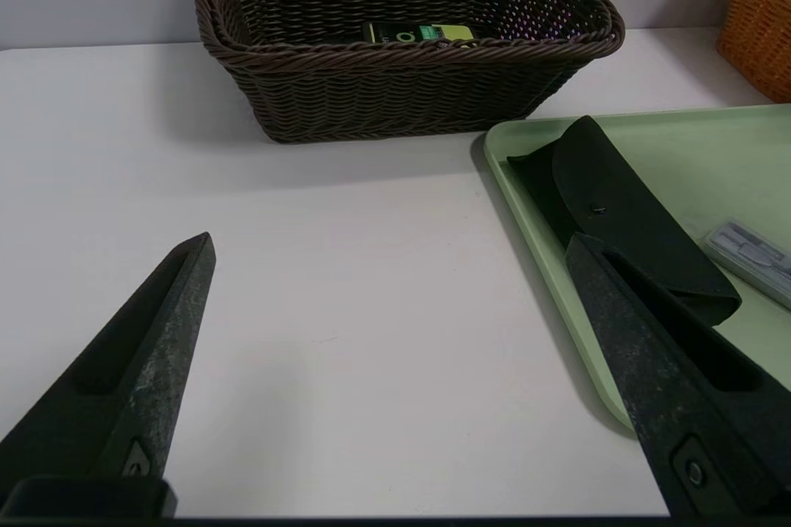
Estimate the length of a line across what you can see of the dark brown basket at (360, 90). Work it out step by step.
Physical size: about 24.5 cm
Edges: (228, 70), (576, 70)
Apparent size = 576 - 228 = 348 px
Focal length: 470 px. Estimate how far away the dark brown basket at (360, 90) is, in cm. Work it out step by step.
Depth = focal length * physical size / apparent size = 470 * 24.5 / 348 = 33.1 cm
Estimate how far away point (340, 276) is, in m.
0.31
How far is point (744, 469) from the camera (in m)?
0.07
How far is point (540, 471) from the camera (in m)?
0.25
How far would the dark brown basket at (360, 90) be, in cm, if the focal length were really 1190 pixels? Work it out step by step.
Depth = focal length * physical size / apparent size = 1190 * 24.5 / 348 = 83.8 cm
